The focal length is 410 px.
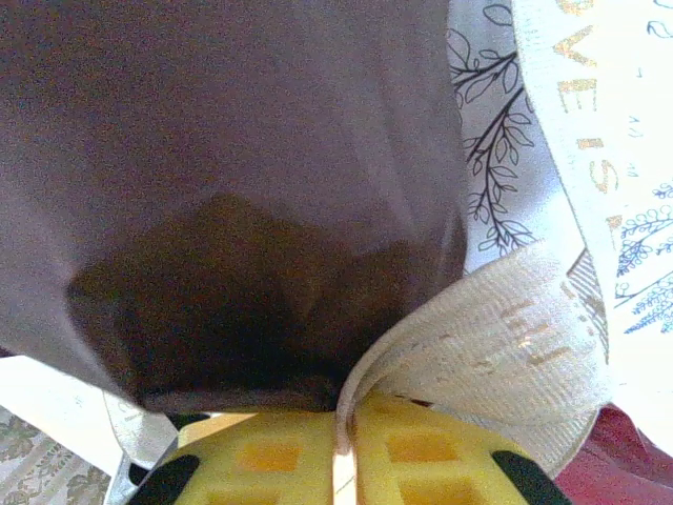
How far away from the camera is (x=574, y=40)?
0.079 meters

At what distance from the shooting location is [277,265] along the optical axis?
0.284 ft

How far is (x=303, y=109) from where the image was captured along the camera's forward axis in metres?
0.080

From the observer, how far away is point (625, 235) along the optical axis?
97 mm

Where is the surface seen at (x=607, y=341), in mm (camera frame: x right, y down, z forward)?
(75, 25, 114)

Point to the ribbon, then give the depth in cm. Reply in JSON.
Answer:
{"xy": [494, 337], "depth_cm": 7.7}

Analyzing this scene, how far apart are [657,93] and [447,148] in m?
0.041

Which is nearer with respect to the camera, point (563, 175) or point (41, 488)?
point (563, 175)

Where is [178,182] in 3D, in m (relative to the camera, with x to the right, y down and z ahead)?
(-0.031, -0.013, 0.078)

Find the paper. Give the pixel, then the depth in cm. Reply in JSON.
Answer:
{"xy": [231, 157], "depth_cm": 8.0}

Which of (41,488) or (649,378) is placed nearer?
(649,378)

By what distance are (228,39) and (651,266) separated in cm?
10.8

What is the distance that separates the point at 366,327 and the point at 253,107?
2.04 inches

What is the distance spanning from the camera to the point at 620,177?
0.293 ft

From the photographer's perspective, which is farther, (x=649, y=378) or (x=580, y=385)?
(x=649, y=378)

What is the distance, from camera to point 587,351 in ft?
0.257

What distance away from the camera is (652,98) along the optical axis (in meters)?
0.079

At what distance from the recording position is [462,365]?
0.260 ft

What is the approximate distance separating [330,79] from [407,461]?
7.1 centimetres
